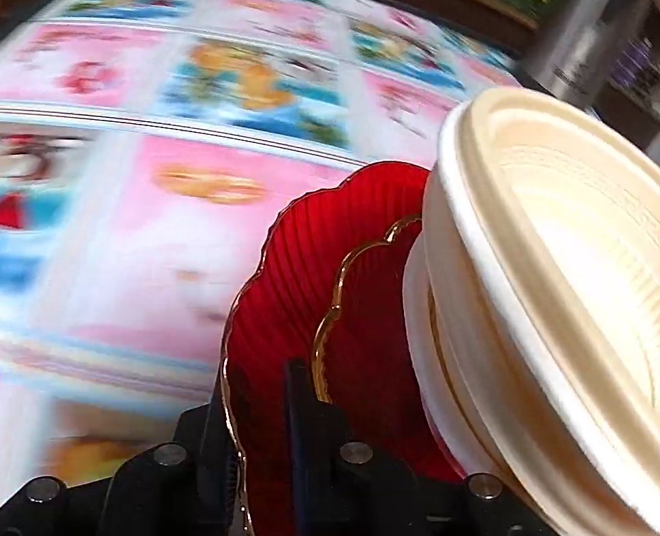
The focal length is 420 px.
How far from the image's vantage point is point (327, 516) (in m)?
0.067

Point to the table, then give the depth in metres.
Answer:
[81,240], 0.164 metres

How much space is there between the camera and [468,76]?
1.437 ft

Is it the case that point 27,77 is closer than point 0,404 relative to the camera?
No

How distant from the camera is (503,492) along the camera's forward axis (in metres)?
0.068

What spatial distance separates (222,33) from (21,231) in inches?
10.27

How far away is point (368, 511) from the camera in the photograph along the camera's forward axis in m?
0.066

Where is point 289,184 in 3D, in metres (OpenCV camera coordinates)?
(-0.021, -0.045, 0.226)

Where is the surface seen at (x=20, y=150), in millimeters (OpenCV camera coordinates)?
(-169, -66, 180)

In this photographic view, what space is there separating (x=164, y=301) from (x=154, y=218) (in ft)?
0.149

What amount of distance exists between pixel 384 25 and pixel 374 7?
0.064 metres

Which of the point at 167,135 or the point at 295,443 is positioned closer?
the point at 295,443

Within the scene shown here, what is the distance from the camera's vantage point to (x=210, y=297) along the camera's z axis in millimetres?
170

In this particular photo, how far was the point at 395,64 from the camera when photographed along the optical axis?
0.384 metres

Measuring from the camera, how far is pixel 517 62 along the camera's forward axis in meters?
0.514

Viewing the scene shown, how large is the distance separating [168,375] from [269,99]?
8.03 inches

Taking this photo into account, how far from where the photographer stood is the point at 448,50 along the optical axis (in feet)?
1.560

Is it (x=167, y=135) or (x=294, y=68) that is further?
(x=294, y=68)
